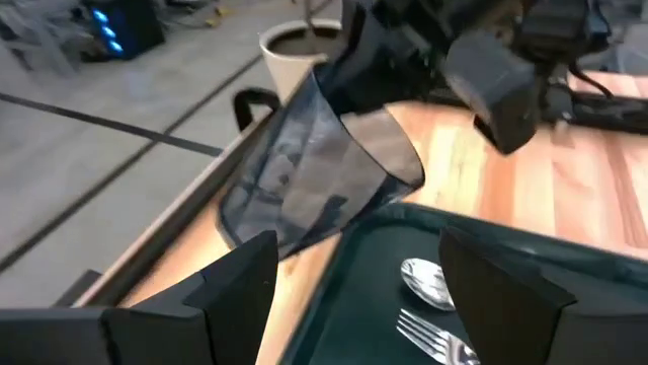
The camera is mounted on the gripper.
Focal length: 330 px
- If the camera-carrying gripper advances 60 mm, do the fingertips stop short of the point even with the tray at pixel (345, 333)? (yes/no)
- yes
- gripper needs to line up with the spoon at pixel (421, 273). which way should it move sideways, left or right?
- right
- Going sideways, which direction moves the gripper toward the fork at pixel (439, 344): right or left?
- right
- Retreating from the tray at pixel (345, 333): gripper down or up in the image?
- up
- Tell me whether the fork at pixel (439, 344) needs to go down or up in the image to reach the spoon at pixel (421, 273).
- up
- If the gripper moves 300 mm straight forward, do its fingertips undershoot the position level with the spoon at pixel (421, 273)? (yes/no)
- no
